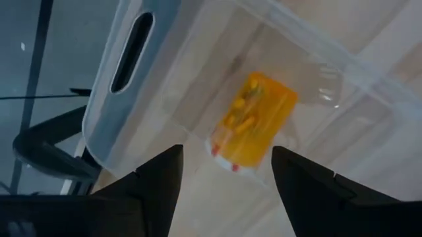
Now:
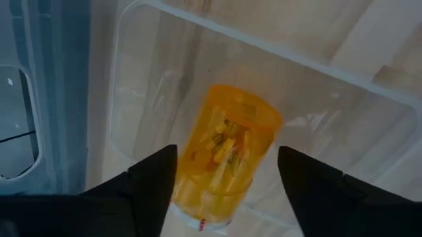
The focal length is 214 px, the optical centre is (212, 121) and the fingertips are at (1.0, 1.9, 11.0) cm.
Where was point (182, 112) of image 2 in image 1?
[227, 85]
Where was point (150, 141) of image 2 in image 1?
[192, 105]
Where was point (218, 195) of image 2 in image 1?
[243, 153]
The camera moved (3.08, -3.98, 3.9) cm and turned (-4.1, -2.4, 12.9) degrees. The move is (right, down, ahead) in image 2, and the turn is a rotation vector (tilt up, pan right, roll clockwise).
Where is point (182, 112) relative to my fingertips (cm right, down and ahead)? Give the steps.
Same point in image 1: (227, 85)
Lens distortion: small
Without the rotation = (227, 85) rotated by (4.1, 2.4, -12.9) degrees = (226, 66)
Shift in y = 66 - 112 = -46 px
Pixels from centre = 66 - 121 = -55 px
Depth = (focal length × move down - pixels from centre × move ahead) / shift = (214 × (-3.98) - (-55) × 3.9) / (-46) = (-851.72 - (-214.5)) / (-46) = -637.22 / (-46) = 13.9 cm
Right of the camera = (x - centre x) × depth / focal length = (182 - 212) × 13.9 / 214 = -1.9 cm
Down from the camera = (y - centre y) × depth / focal length = (112 - 121) × 13.9 / 214 = -0.6 cm
From the fingertips = (right, down, depth) - fingertips = (-1.9, -0.6, 13.9) - (1.0, 1.9, 11.0) = (-2.9, -2.5, 2.9) cm
Is that point where the fingertips would close? no
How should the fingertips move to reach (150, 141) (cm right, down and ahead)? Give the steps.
Same point in image 1: (192, 105)
Lens distortion: small
Without the rotation = (192, 105) rotated by (4.1, 2.4, -12.9) degrees = (196, 94)
Shift in y = 94 - 141 = -47 px
Pixels from centre = 94 - 121 = -27 px
Depth = (focal length × move down - pixels from centre × move ahead) / shift = (214 × (-3.98) - (-27) × 3.9) / (-47) = (-851.72 - (-105.3)) / (-47) = -746.42 / (-47) = 15.9 cm
Right of the camera = (x - centre x) × depth / focal length = (150 - 212) × 15.9 / 214 = -4.6 cm
Down from the camera = (y - centre y) × depth / focal length = (141 - 121) × 15.9 / 214 = 1.5 cm
From the fingertips = (right, down, depth) - fingertips = (-4.6, 1.5, 15.9) - (1.0, 1.9, 11.0) = (-5.6, -0.4, 4.9) cm
Is that point where the fingertips would close? no
